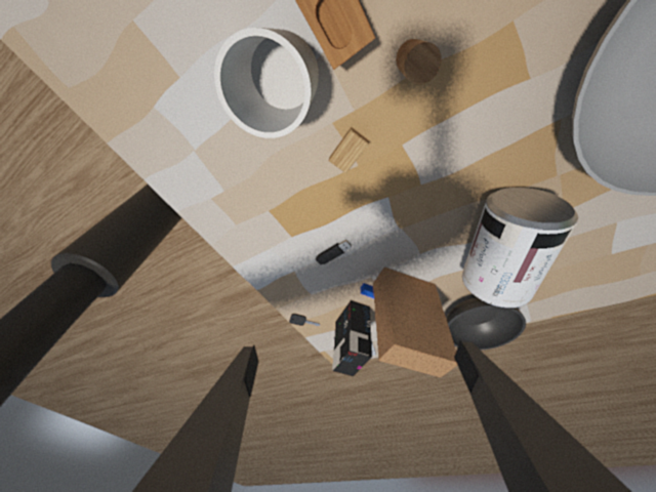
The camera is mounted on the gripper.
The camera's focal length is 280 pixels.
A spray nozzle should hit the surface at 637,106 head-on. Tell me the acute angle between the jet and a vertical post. Around 1 deg.
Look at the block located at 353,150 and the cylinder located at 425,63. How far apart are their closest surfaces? Around 59 mm.
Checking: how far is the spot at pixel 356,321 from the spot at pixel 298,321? Around 111 mm.
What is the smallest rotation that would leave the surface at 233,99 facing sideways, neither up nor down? Around 1 deg.
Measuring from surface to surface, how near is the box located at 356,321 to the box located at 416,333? Around 47 mm.
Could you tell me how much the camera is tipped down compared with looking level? Around 51 deg.
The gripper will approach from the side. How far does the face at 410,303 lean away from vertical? Around 0 deg.
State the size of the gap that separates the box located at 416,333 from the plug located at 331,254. Around 57 mm.
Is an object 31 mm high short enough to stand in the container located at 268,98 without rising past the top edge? Yes.
